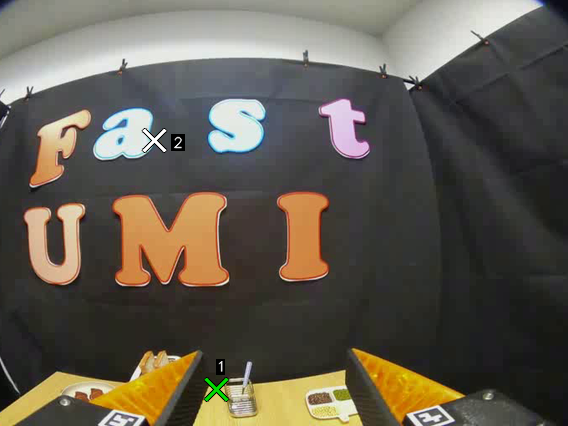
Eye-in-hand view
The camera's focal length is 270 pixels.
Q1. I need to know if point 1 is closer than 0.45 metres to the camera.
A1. No.

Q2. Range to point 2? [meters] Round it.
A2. 0.77 metres.

